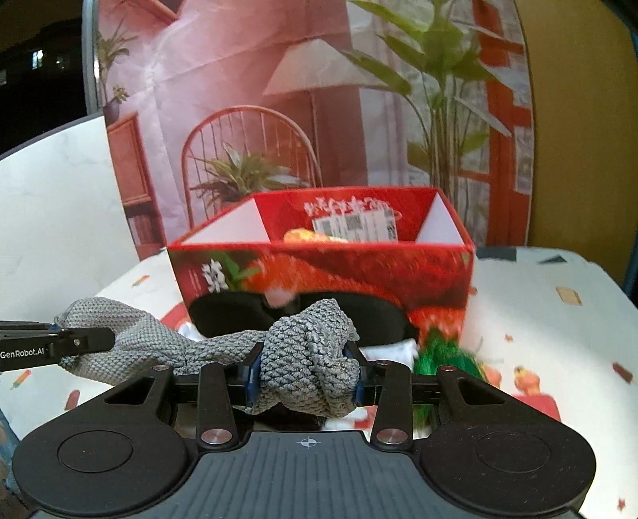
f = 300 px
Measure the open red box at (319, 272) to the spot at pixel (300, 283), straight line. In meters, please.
0.024 m
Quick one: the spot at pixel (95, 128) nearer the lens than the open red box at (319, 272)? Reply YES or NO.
NO
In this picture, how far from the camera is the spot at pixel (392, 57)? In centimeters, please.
48.8 cm
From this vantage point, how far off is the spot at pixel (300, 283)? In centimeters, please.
27.6 cm
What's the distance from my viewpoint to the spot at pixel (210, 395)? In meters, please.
0.072 m
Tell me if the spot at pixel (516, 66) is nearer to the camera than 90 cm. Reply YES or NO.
YES
